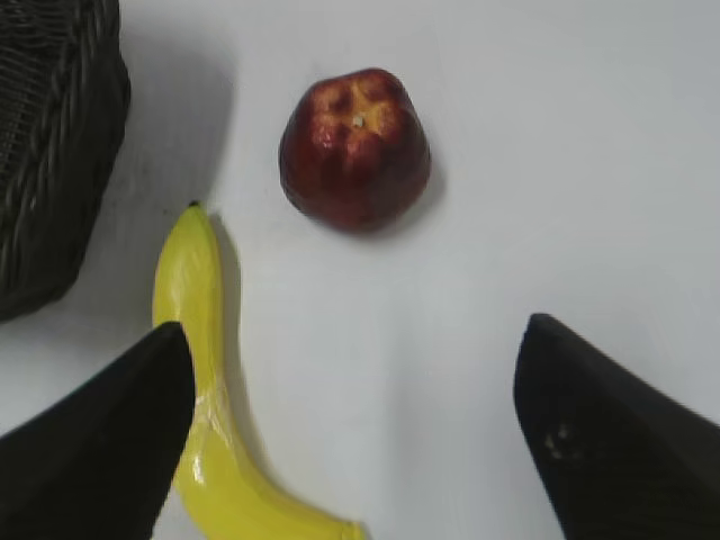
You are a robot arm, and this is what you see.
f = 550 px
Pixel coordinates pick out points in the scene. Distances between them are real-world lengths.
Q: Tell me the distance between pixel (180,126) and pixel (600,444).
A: roughly 0.261 meters
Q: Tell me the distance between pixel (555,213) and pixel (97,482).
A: roughly 0.245 meters
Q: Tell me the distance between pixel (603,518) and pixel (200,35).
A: roughly 0.292 meters
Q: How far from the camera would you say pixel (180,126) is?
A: roughly 0.291 meters
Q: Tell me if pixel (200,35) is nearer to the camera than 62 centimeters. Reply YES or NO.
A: YES
